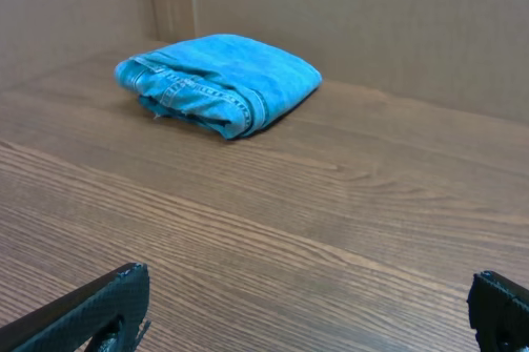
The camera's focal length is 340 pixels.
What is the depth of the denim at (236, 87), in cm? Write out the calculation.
Actual span: about 21.4 cm
Edges: (136, 54), (293, 107)
Span in the image = sqrt((293 - 136)^2 + (107 - 54)^2) = 166 px
Depth = focal length * actual span / span in the image = 340 * 21.4 / 166 = 43.8 cm
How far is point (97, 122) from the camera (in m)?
0.434
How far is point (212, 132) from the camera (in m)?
0.442
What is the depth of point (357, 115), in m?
0.524
